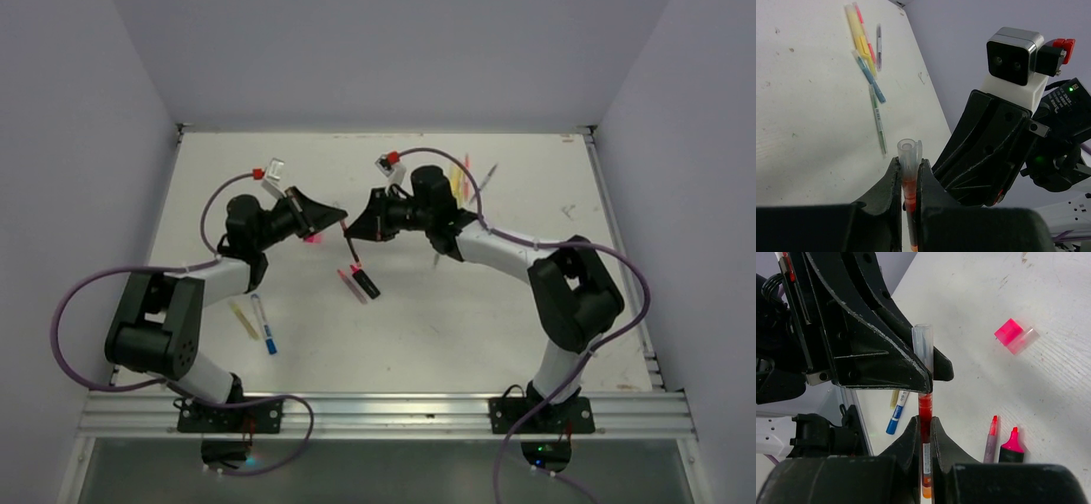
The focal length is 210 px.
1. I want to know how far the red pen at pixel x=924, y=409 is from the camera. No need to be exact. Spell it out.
Five inches
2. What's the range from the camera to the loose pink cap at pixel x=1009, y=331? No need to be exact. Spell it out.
Eleven inches
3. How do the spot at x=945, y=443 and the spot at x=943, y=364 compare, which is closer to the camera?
The spot at x=945, y=443
